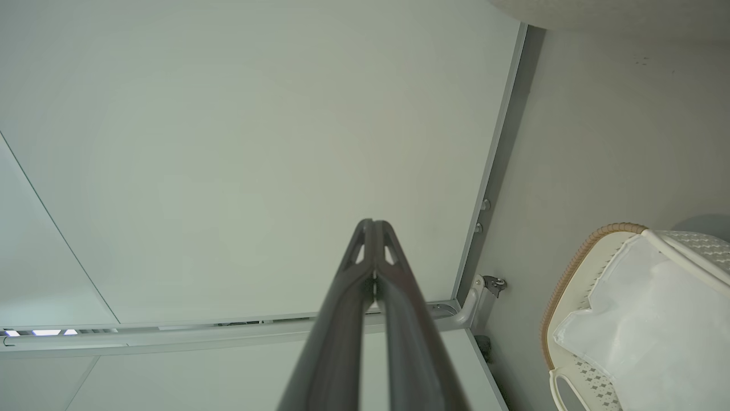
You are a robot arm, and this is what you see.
- closer to camera (the spot at (355, 58) vs the spot at (98, 380)): The spot at (355, 58)
- depth order the spot at (297, 298) vs the spot at (199, 234) - farther: The spot at (297, 298)
- the spot at (514, 260) range from camera: 82.1 centimetres
- the spot at (366, 44) distance to camera: 60.4 centimetres
